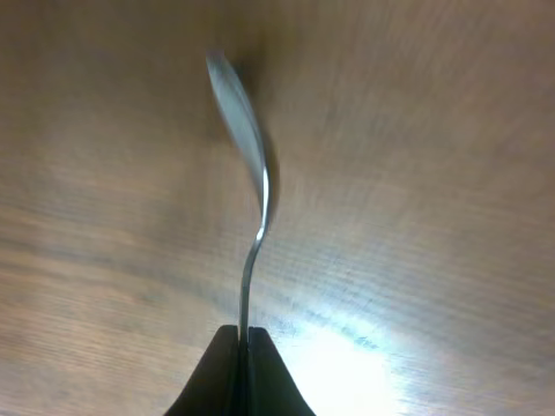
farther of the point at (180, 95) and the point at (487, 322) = point at (487, 322)
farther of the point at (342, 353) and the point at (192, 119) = point at (342, 353)
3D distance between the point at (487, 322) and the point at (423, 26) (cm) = 11.9
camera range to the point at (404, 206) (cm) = 14.9
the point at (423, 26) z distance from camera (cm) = 13.5
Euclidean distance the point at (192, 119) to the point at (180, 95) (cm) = 1.0
